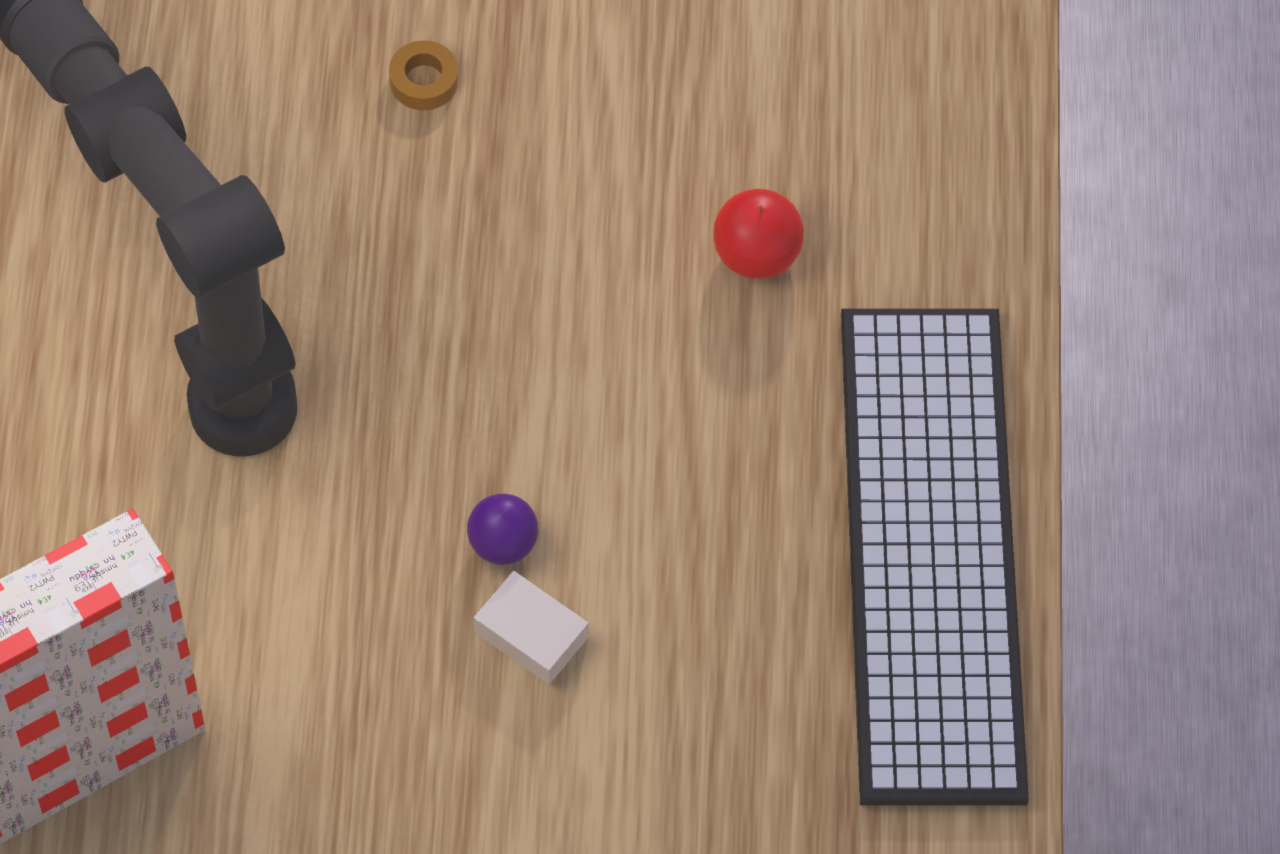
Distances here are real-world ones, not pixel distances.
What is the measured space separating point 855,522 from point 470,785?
376 millimetres

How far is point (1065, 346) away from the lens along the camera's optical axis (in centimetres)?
409.6

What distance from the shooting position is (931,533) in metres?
3.036

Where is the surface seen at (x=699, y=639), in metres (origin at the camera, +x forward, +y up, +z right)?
(3.005, -0.168, 0.047)

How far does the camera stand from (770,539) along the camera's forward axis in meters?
3.046

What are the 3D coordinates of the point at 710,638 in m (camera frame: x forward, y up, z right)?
(3.005, -0.167, 0.056)

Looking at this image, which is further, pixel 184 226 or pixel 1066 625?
pixel 1066 625

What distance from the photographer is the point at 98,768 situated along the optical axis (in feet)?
9.524

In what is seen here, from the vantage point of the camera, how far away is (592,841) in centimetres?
292.5

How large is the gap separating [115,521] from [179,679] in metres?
0.187

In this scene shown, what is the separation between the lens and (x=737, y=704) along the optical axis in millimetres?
2980

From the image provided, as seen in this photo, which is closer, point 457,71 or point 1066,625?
point 457,71

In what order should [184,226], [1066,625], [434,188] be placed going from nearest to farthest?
[184,226] → [434,188] → [1066,625]

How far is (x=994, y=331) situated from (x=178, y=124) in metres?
0.688

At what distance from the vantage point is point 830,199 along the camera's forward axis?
319.2 centimetres

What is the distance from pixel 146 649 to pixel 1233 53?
6.245ft

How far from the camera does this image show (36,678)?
2715 mm
